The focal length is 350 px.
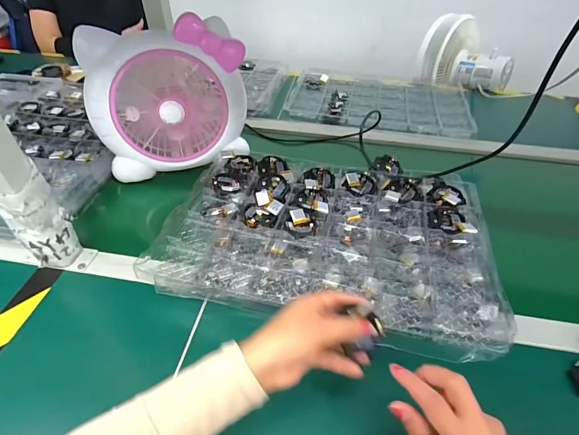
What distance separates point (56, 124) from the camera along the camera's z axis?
2.324 ft

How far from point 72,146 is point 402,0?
5.328 feet

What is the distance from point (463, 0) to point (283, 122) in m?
1.065

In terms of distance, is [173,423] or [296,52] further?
[296,52]

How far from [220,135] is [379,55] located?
1.495 meters

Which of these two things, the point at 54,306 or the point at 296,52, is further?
the point at 296,52

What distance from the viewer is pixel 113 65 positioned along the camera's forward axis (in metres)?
0.548

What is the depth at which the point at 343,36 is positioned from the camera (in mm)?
1933

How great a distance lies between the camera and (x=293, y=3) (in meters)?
2.006

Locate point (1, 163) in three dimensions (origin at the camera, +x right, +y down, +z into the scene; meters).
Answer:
(-0.315, -0.059, 0.380)

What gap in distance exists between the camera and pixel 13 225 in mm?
430

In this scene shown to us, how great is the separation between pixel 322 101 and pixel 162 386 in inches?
30.80

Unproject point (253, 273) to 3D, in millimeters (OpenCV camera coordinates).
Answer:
(-47, 74, 458)

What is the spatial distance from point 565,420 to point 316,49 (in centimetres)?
206.7

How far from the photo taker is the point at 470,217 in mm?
525

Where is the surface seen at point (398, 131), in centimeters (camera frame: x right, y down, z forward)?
(24.8, -19.5, 79.1)

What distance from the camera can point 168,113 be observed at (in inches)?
22.48

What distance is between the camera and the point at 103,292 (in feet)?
1.694

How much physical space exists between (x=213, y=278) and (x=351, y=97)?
666 millimetres

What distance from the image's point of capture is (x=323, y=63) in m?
2.078

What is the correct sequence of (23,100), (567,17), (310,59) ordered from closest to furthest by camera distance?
(23,100) → (567,17) → (310,59)

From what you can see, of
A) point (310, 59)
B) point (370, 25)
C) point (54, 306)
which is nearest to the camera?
point (54, 306)

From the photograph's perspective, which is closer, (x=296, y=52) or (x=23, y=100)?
(x=23, y=100)
